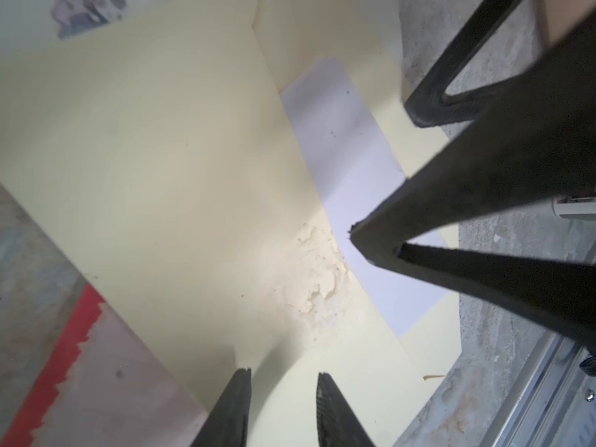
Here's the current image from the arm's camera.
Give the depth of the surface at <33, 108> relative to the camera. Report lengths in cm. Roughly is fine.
7
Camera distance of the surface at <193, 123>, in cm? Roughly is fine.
9
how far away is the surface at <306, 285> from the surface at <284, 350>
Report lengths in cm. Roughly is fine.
3
